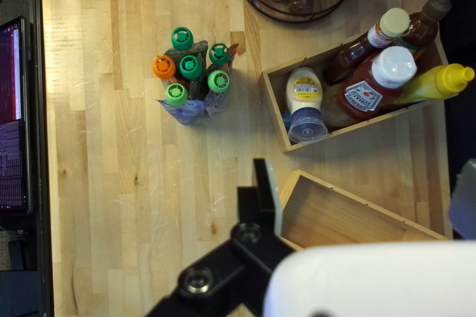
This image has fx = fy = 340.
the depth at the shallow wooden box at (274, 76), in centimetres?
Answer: The depth is 60.7cm.
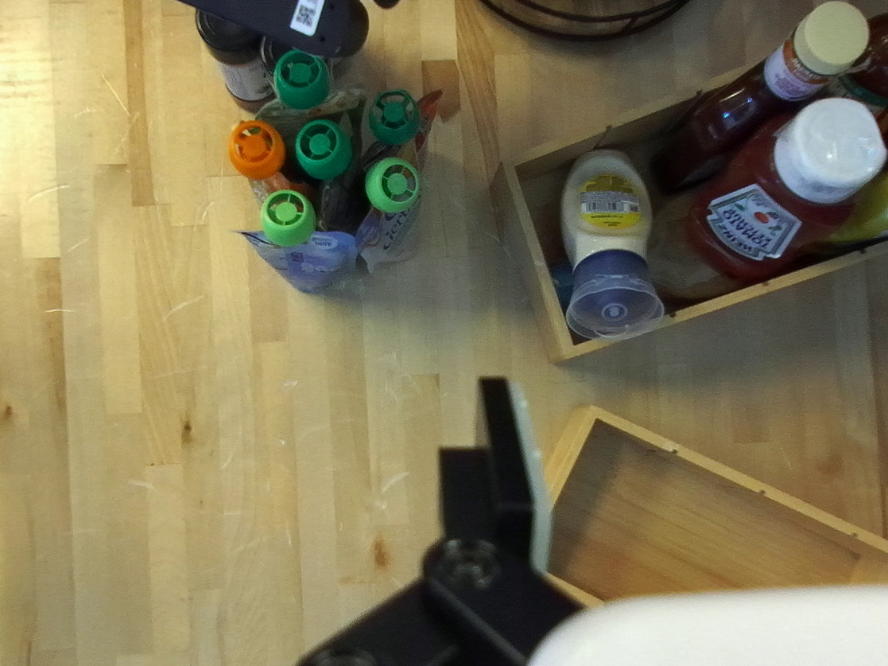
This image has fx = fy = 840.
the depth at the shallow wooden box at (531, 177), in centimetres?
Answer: The depth is 61.3cm.
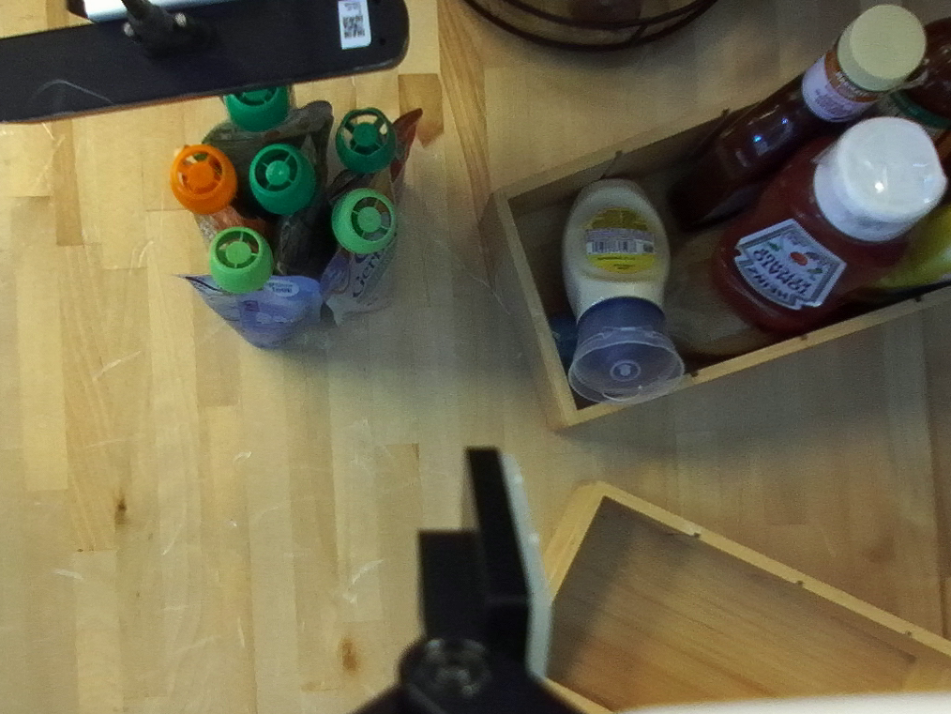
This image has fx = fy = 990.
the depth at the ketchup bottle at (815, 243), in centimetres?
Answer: The depth is 49.4cm.
